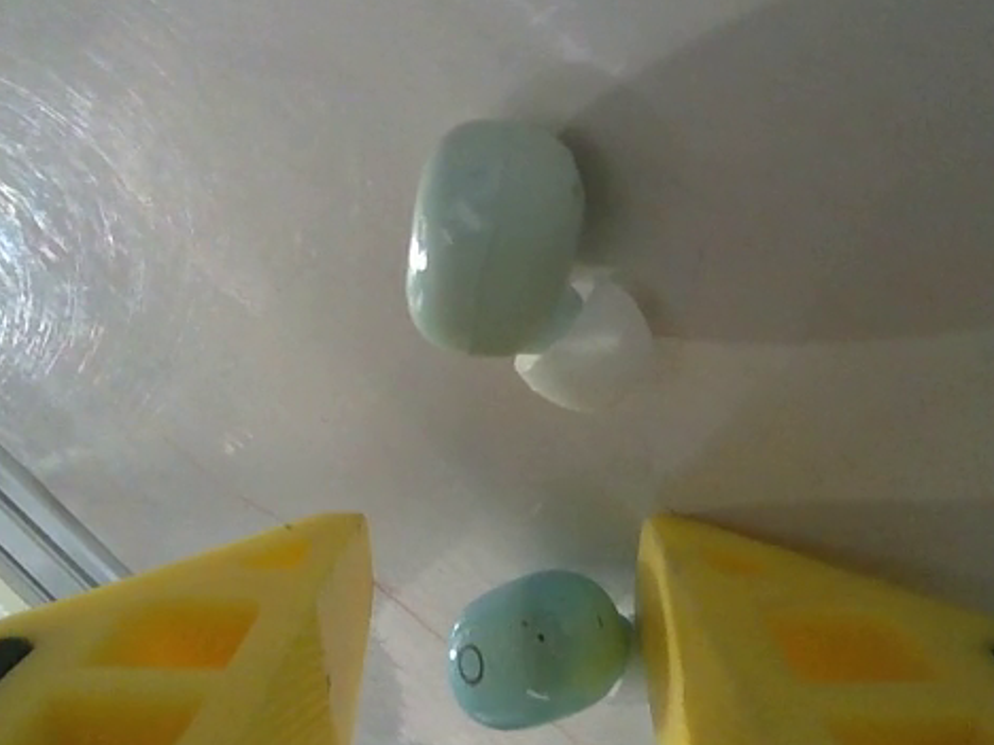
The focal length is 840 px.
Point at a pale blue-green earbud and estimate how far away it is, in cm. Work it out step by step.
Pixel: (536, 654)
Edges: (453, 687), (618, 614)
Size in pixels = √((618 - 453)² + (687 - 614)²) = 180 px
Real size ≈ 2.0 cm
Depth = focal length · real size / size in pixels = 840 · 2.0 / 180 = 9.3 cm
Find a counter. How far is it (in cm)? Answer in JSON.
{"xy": [136, 62], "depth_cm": 9.4}
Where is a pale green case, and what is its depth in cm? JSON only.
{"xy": [498, 238], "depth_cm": 6.7}
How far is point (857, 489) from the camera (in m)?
0.075
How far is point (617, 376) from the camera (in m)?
0.072
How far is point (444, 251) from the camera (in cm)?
6.8
